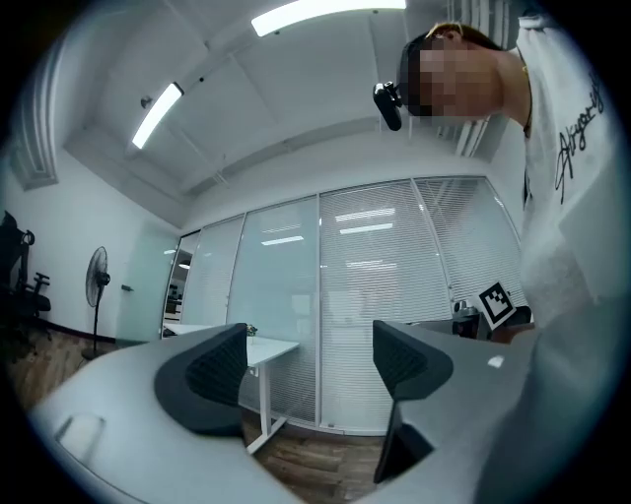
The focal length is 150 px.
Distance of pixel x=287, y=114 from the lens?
1.6 metres
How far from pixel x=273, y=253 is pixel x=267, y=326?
0.8 metres
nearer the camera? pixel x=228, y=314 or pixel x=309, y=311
Pixel x=309, y=311
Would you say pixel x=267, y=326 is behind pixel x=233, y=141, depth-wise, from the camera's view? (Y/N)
N
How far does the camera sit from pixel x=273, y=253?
1.6 metres
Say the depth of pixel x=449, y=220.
1.1 metres
